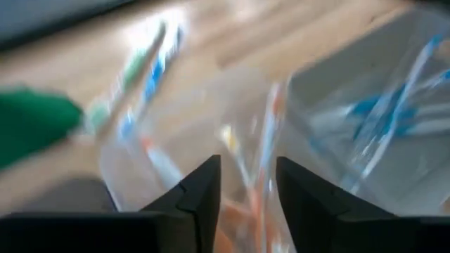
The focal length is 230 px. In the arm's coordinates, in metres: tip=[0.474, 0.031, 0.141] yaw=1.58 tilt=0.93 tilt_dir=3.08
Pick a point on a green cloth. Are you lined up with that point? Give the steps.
Green cloth: pixel (39, 114)
Where the gripper would land if lowered straight down: (226, 216)
Offset right in the picture: about -0.200 m
Offset up in the picture: about 0.099 m
Picture right, in the arm's axes = (cos(yaw), sin(yaw)) = (cos(1.58), sin(1.58)) = (-0.009, 1.000)
Picture up, in the arm's axes = (-sin(yaw), cos(yaw)) = (-1.000, -0.009)
Move = offset right * picture right + offset up * picture up = -0.200 * (-0.009, 1.000) + 0.099 * (-1.000, -0.009) = (-0.097, -0.201) m
Target = tip + move = (0.474, 0.031) + (-0.097, -0.201) = (0.377, -0.170) m
Length of the move = sqrt((-0.097)^2 + (-0.201)^2) = 0.223 m
Lined up (within 0.02 m)? 0.223 >= 0.02, so no
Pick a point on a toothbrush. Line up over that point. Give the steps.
Toothbrush: pixel (102, 108)
Where the gripper would land if lowered straight down: (226, 216)
Offset right in the picture: about -0.144 m
Offset up in the picture: about 0.119 m
Picture right, in the arm's axes = (cos(yaw), sin(yaw)) = (cos(1.58), sin(1.58)) = (-0.009, 1.000)
Picture up, in the arm's axes = (-sin(yaw), cos(yaw)) = (-1.000, -0.009)
Move = offset right * picture right + offset up * picture up = -0.144 * (-0.009, 1.000) + 0.119 * (-1.000, -0.009) = (-0.118, -0.145) m
Target = tip + move = (0.474, 0.031) + (-0.118, -0.145) = (0.356, -0.114) m
Length of the move = sqrt((-0.118)^2 + (-0.145)^2) = 0.187 m
Lined up before moving (within 0.02 m)? 0.187 >= 0.02, so no
